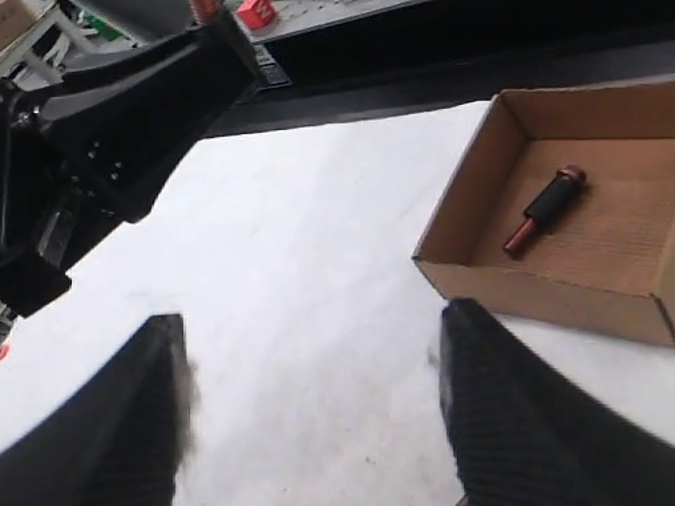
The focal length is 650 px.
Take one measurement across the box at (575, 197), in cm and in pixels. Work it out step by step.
Physical size ≈ 16.1 cm
Opposite edges: (550, 322), (598, 88)
Apparent size = √((598 - 550)² + (322 - 88)²) = 239 px
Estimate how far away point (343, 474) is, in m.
0.410
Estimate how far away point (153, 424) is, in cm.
9.6
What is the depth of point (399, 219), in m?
0.536
